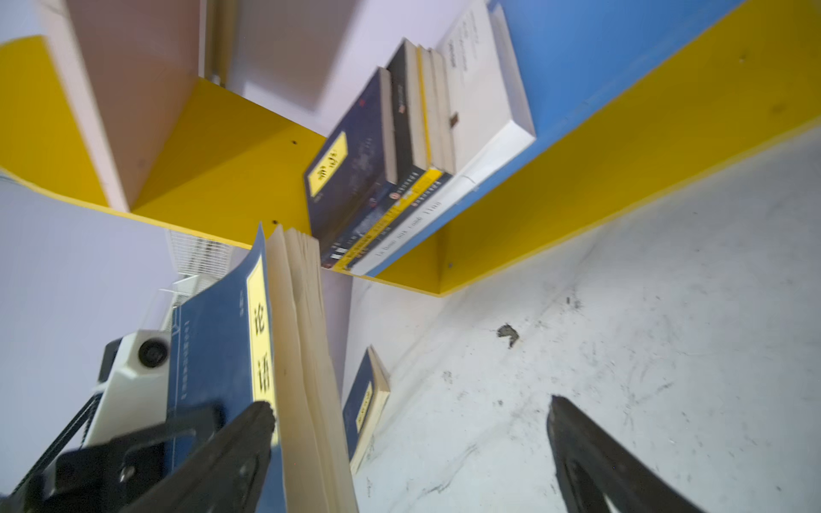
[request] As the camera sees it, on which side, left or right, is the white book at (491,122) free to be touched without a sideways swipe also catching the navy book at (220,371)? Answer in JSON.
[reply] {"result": "right"}
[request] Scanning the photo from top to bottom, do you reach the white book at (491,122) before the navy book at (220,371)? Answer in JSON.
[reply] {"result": "yes"}
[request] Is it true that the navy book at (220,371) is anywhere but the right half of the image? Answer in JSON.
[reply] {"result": "yes"}
